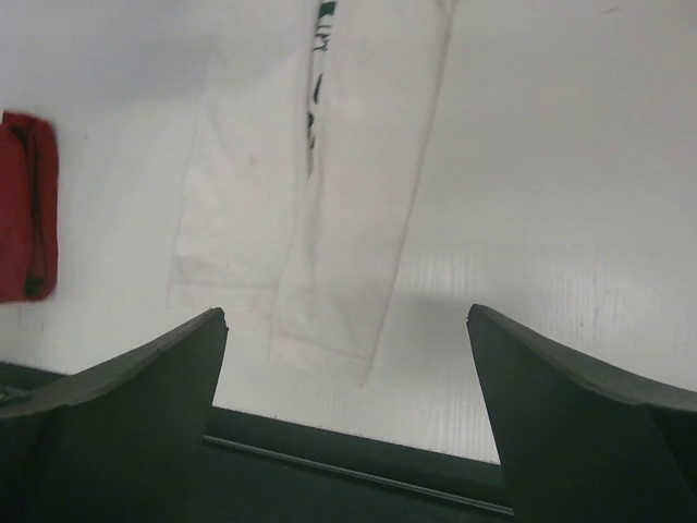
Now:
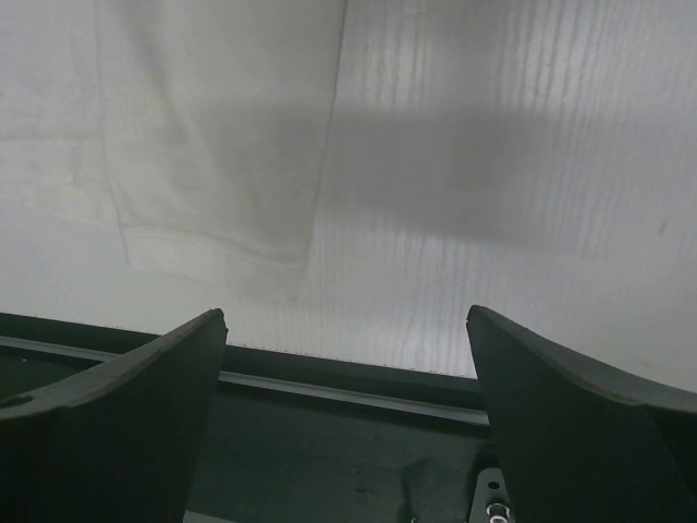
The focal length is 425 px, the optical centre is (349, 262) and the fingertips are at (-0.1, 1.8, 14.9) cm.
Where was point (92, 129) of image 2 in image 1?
[269, 284]
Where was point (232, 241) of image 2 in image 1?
[332, 348]
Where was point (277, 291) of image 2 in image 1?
[353, 377]
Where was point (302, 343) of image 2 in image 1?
[359, 426]
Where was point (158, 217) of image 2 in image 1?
[293, 332]
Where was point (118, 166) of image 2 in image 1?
[278, 303]
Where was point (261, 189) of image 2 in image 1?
[352, 319]
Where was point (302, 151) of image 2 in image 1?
[376, 302]
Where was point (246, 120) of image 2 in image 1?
[350, 286]
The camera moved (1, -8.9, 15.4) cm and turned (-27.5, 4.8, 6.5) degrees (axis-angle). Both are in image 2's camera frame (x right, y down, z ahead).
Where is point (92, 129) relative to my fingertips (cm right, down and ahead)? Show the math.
In image 1: (269, 284)
Lens distortion: small
Without the rotation = (269, 284) rotated by (27.5, -4.8, -6.5) degrees = (212, 79)
Parallax in x = 212 - 92 = 120 px
Pixels from centre = 212 - 349 = -137 px
Depth = (focal length * move right - pixels from centre * move ahead) / parallax = (425 * 1 - (-137) * 15.4) / 120 = (425 - (-2109.8)) / 120 = 2534.8 / 120 = 21.1 cm
Right of the camera = (x - centre x) * depth / focal length = (92 - 349) * 21.1 / 425 = -12.8 cm
Down from the camera = (y - centre y) * depth / focal length = (129 - 262) * 21.1 / 425 = -6.6 cm
From the fingertips = (right, down, depth) - fingertips = (-12.8, -6.6, 21.1) - (-0.1, 1.8, 14.9) = (-12.7, -8.4, 6.2) cm
Between the fingers? no
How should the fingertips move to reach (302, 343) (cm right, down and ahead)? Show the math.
In image 1: (359, 426)
Lens distortion: small
Without the rotation = (359, 426) rotated by (27.5, -4.8, -6.5) degrees = (329, 215)
Parallax in y = 215 - 343 = -128 px
Pixels from centre = 215 - 262 = -47 px
Depth = (focal length * move down - pixels from centre * move ahead) / parallax = (425 * (-8.9) - (-47) * 15.4) / (-128) = (-3782.5 - (-723.8)) / (-128) = -3058.7 / (-128) = 23.9 cm
Right of the camera = (x - centre x) * depth / focal length = (302 - 349) * 23.9 / 425 = -2.6 cm
Down from the camera = (y - centre y) * depth / focal length = (343 - 262) * 23.9 / 425 = 4.6 cm
From the fingertips = (right, down, depth) - fingertips = (-2.6, 4.6, 23.9) - (-0.1, 1.8, 14.9) = (-2.5, 2.8, 9.0) cm
Between the fingers? no
